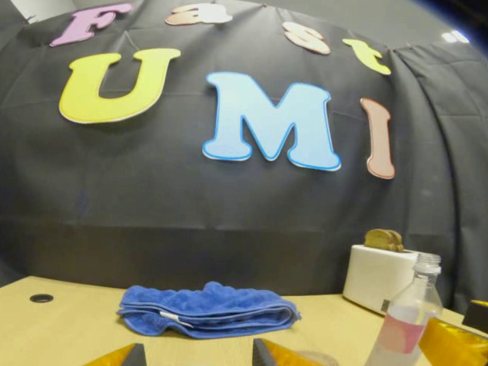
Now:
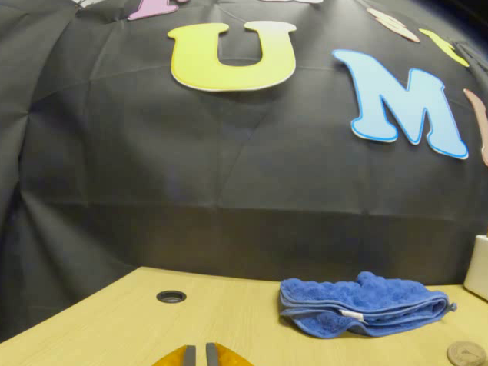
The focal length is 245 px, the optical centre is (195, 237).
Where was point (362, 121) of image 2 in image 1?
[214, 143]
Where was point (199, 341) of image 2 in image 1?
[40, 333]
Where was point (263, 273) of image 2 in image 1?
[127, 282]
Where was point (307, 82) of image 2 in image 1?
[173, 108]
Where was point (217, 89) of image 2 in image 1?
[88, 121]
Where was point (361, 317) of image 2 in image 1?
[178, 319]
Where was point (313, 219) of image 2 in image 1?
[159, 234]
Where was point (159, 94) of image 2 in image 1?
[48, 124]
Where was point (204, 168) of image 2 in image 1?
[70, 191]
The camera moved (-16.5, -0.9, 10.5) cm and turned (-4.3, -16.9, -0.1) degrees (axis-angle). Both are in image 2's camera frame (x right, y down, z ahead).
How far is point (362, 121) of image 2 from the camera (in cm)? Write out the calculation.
Match in image 1: (214, 143)
Lens distortion: too large to triangulate
Depth by eye ~ 40.4 cm
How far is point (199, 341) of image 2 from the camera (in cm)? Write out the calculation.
Match in image 1: (40, 333)
Lens distortion: too large to triangulate
Depth by eye ~ 33.0 cm
